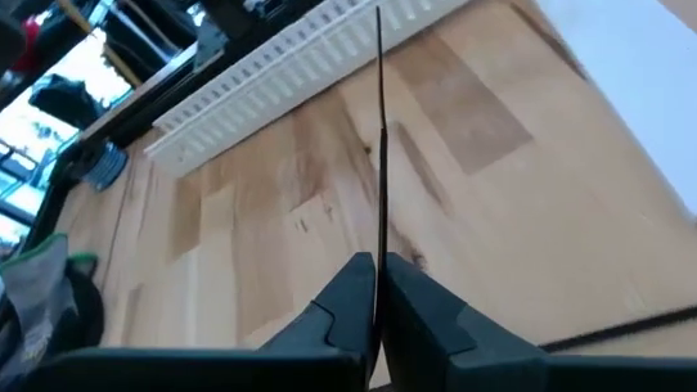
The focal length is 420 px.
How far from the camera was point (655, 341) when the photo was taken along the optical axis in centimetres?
16.6

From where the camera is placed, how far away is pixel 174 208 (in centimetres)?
42.6

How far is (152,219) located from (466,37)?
35.3 cm

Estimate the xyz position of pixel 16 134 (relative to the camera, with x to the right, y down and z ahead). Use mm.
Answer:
(-2863, -532, 3477)

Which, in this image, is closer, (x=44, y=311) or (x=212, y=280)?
(x=212, y=280)

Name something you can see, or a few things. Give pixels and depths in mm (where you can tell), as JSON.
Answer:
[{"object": "thin black ziptie", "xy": [381, 131], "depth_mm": 319}, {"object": "held stretch", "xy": [383, 208]}]

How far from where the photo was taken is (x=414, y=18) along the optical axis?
1.164 ft

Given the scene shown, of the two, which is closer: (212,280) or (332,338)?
(332,338)

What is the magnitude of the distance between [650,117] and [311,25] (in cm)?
28.4

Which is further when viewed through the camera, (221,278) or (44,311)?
(44,311)

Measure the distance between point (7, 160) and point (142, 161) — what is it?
4.015 meters

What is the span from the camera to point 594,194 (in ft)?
0.692

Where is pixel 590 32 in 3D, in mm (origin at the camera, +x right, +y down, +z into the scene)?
(150, -101, 260)

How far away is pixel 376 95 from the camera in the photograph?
352mm

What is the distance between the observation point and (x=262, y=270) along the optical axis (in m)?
0.306

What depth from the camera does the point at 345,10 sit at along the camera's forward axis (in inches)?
15.16

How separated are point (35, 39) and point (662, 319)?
222.0 centimetres

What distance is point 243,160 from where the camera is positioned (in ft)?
1.342
